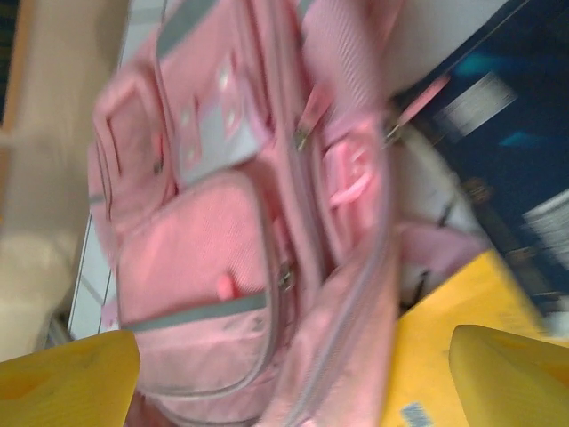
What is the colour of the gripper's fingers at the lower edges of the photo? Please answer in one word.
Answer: Yellow
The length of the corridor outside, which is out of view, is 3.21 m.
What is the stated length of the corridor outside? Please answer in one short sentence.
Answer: The corridor outside is 3.21 m long.
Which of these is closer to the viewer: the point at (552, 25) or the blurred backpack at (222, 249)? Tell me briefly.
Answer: The point at (552, 25) is closest.
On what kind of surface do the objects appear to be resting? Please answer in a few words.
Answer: A white tiled surface
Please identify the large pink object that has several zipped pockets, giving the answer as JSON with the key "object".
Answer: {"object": "backpack"}
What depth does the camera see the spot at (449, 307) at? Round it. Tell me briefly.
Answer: It's about 19 centimetres away.
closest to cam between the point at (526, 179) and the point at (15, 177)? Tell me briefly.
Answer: The point at (526, 179) is closest.
